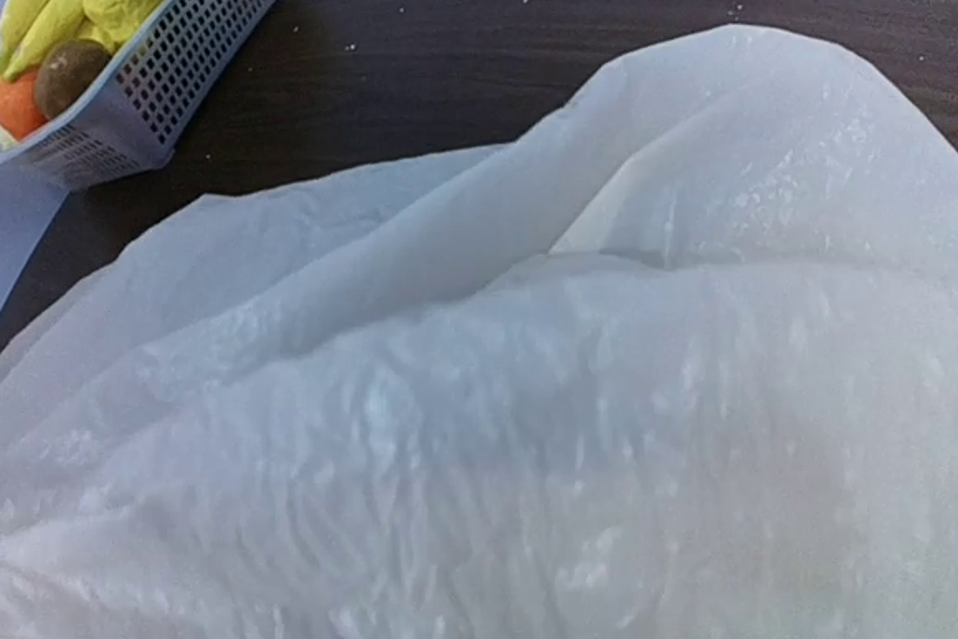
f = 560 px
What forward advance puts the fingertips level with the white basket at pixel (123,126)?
About 28.9 cm
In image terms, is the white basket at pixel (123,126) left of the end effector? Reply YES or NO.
YES
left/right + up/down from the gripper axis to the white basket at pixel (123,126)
Left by 31.7 cm / up by 5.3 cm
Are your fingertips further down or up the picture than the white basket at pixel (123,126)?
Down
